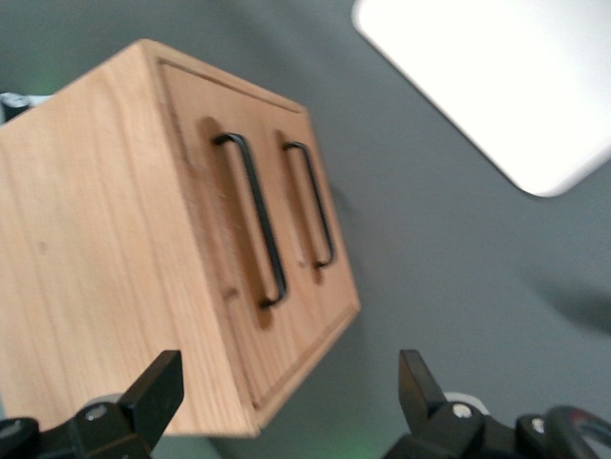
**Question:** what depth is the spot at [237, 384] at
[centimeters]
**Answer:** The spot at [237, 384] sits about 29.0 cm away.

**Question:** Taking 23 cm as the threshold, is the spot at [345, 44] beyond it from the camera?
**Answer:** Yes.

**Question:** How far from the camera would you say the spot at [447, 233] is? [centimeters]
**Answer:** It's about 53.7 cm away.

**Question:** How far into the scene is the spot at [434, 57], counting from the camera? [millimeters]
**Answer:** Depth: 511 mm.

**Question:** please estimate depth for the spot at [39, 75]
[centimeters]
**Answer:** Around 83.0 cm.

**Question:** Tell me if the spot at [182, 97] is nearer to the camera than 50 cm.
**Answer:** Yes.

